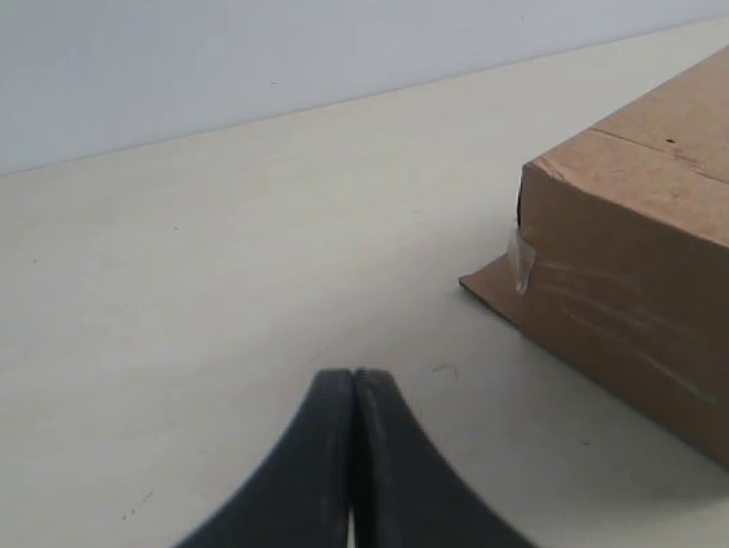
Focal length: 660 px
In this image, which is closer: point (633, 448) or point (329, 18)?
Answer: point (633, 448)
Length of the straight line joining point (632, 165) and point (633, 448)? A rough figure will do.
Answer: 126 mm
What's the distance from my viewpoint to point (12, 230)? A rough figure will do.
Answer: 570 mm
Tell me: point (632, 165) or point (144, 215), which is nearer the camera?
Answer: point (632, 165)
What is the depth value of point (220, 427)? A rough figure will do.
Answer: 355 mm
